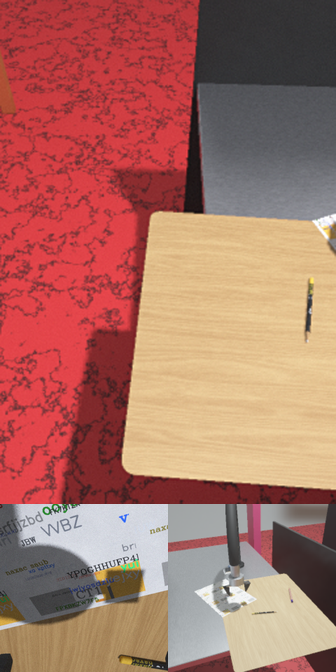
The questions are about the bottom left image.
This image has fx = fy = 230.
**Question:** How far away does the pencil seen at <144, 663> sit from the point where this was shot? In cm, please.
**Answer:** 22.9 cm.

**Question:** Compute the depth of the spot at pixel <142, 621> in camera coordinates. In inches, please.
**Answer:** 7.7 in.

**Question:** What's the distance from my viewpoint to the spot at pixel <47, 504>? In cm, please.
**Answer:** 13.0 cm.

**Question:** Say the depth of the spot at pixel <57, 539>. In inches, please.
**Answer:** 5.7 in.

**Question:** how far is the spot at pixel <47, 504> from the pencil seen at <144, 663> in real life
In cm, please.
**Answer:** 17.9 cm.

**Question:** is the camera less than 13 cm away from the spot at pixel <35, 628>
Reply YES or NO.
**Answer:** NO.

